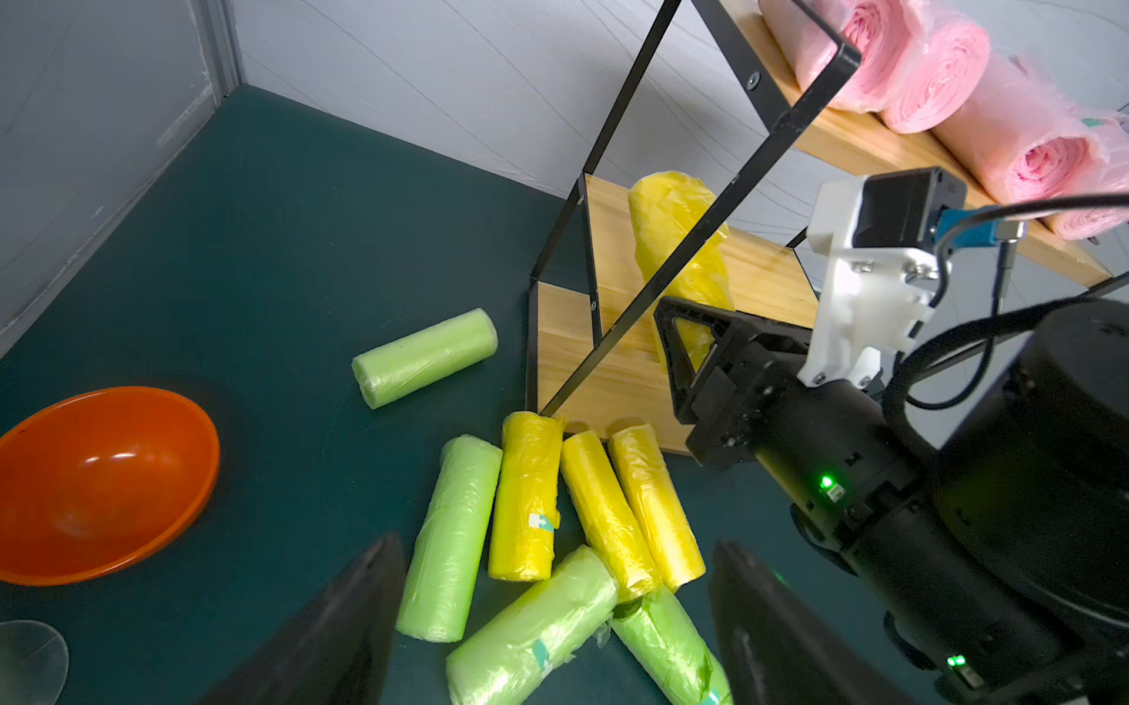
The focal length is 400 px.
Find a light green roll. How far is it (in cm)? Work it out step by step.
Position in the image: (409, 363)
Endpoints: (359, 385), (494, 328)
Size in the image = √((494 − 359)² + (385 − 328)²) = 147 px
Real size ≈ 13.7 cm
Distance = focal length × real size ÷ size in the image = 400 × 13.7 ÷ 147 = 37.3 cm
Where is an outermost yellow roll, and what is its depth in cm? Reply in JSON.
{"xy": [637, 456], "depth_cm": 40.2}
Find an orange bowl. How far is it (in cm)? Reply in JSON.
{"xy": [112, 461], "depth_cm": 27.1}
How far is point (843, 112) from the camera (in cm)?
20.4
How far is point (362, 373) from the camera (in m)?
0.350
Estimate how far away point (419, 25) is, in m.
0.508
